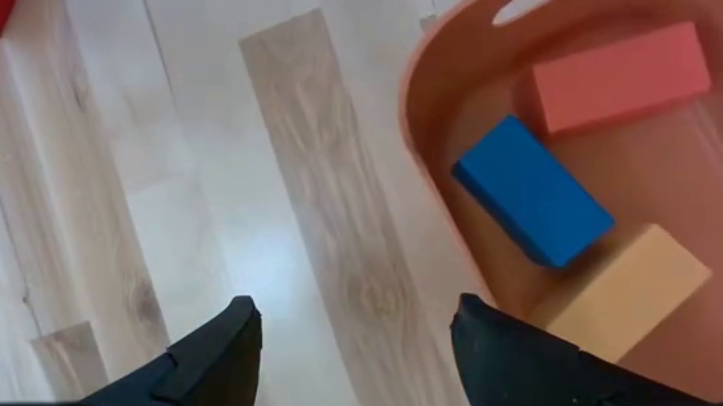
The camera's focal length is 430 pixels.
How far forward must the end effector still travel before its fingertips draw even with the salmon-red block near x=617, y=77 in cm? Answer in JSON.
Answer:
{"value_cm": 8.6}
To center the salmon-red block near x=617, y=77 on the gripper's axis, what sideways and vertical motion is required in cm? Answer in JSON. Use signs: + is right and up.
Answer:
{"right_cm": 11.0, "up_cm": 6.0}
